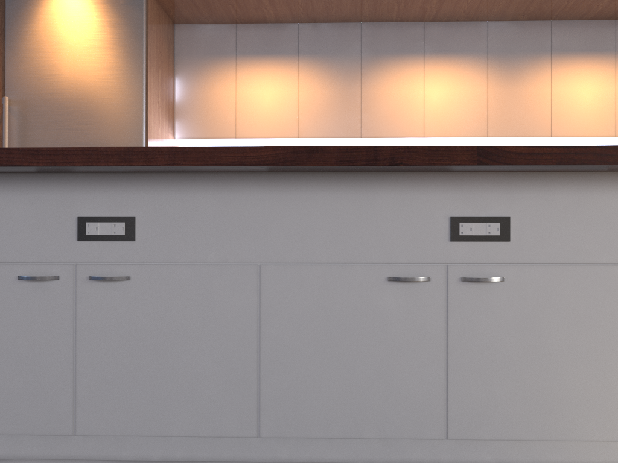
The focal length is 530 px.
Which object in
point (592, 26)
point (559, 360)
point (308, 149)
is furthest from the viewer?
point (592, 26)

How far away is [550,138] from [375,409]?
3.34 meters

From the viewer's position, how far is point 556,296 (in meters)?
1.46

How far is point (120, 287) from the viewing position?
1.49 meters

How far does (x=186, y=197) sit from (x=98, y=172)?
0.85 feet

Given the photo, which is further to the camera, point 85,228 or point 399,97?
point 399,97

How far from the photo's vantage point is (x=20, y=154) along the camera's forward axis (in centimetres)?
138

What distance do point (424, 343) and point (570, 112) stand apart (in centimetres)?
332

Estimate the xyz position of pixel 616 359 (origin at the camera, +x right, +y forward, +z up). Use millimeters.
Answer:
(775, 1454, -317)

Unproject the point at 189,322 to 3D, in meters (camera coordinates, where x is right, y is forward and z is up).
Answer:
(-0.39, 1.48, -0.22)

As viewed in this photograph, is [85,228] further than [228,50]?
No

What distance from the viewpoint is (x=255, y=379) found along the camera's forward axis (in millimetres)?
1479

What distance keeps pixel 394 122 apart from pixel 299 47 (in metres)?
0.95

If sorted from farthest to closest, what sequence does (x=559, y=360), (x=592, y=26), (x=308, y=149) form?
(x=592, y=26)
(x=559, y=360)
(x=308, y=149)

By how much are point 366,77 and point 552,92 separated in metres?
1.43

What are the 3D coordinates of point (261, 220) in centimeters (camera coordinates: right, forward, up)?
(-20, 148, 6)

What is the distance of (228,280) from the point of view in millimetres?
1483

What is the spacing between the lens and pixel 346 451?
4.84 feet

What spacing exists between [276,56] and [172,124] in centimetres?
96

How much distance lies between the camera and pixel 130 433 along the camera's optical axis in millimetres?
1488

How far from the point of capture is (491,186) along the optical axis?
4.80 ft

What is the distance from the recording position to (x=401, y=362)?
1.47 metres

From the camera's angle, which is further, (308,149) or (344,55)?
(344,55)
